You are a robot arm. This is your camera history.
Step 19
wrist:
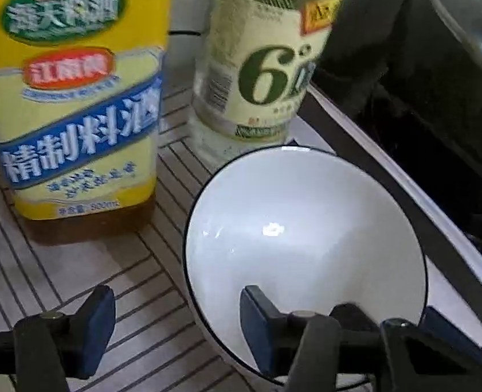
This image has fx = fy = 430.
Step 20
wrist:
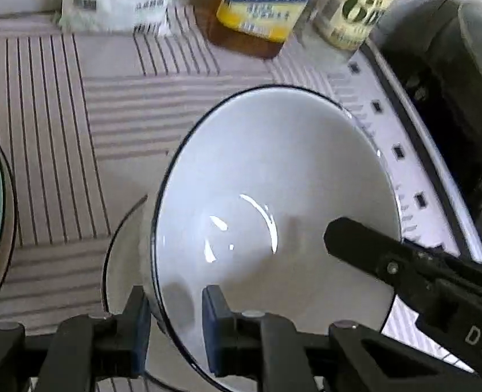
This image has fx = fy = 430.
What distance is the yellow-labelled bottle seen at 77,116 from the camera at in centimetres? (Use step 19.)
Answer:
14.8
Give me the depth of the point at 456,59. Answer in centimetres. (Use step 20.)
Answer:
44.4
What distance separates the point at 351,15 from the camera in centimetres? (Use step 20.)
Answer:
38.6
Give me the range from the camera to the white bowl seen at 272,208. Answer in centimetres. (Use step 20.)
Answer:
18.0
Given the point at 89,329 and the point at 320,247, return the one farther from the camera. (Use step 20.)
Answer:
point at 320,247
